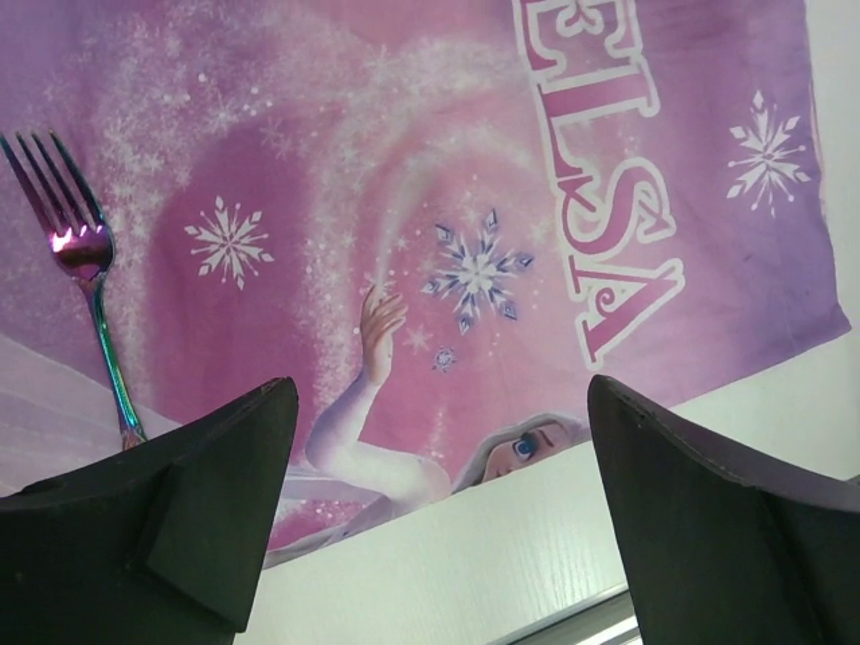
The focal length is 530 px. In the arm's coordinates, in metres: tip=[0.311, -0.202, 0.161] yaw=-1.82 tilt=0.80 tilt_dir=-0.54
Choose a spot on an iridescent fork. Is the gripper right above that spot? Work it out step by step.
Iridescent fork: pixel (78, 235)
Going straight down, the gripper lands at: (370, 331)
Gap right in the image ~ -0.135 m
Gap up in the image ~ 0.050 m
Image right, in the arm's axes = (cos(yaw), sin(yaw)) = (cos(-1.82), sin(-1.82)) = (-0.247, -0.969)
Image up, in the arm's axes = (-sin(yaw), cos(yaw)) = (0.969, -0.247)
Move = gap right * image right + gap up * image up = -0.135 * (-0.247, -0.969) + 0.050 * (0.969, -0.247) = (0.082, 0.118) m
Goal = tip + move = (0.311, -0.202) + (0.082, 0.118) = (0.393, -0.084) m
Distance to move = sqrt(0.082**2 + 0.118**2) = 0.144 m
Lined up (within 0.02 m)? 0.144 >= 0.02, so no
